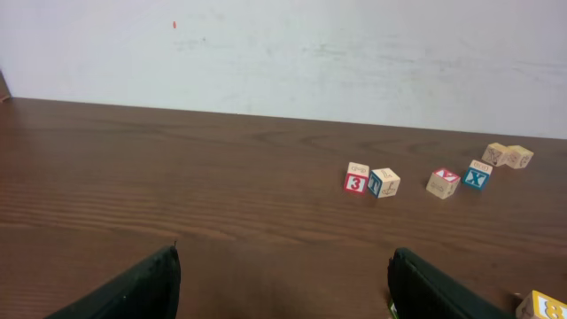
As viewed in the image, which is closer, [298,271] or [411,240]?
[298,271]

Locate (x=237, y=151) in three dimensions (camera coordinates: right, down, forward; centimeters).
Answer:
(-7.9, -1.3, 47.4)

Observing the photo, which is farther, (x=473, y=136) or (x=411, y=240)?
(x=473, y=136)

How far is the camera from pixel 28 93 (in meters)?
0.582

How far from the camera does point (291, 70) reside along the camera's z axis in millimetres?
554

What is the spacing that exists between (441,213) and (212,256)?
0.978 ft

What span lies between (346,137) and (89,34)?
20.30 inches

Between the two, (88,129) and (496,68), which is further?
(496,68)

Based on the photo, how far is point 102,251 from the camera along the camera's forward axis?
286 millimetres

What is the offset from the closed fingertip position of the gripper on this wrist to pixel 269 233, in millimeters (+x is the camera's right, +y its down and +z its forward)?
(-18, 50, 231)

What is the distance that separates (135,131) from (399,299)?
522mm

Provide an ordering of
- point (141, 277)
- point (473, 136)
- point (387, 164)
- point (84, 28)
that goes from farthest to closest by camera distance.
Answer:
point (473, 136) > point (84, 28) > point (387, 164) > point (141, 277)

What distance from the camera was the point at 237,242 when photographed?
311mm

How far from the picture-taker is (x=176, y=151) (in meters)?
0.461

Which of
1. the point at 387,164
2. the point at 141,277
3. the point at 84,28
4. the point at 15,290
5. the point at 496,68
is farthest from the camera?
the point at 496,68

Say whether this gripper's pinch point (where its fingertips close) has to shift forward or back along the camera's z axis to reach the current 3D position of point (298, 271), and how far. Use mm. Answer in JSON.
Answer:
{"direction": "forward", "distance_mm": 191}

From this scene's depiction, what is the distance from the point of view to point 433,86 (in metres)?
0.571

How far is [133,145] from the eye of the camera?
1.521ft

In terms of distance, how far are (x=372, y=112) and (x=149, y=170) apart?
43.8 cm

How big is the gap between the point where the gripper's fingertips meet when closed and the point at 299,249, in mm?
224

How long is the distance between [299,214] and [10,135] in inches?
19.15

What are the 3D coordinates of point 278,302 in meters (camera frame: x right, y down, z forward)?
(-0.007, 0.127, 0.256)

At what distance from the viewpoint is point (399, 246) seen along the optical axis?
1.070 ft

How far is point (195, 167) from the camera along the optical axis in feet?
1.398

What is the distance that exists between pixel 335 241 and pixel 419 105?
0.403 m

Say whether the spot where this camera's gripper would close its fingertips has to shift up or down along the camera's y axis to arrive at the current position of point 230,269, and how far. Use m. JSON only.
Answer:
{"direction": "down", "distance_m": 0.074}

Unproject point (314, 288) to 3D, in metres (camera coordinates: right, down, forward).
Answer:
(0.026, 0.122, 0.271)
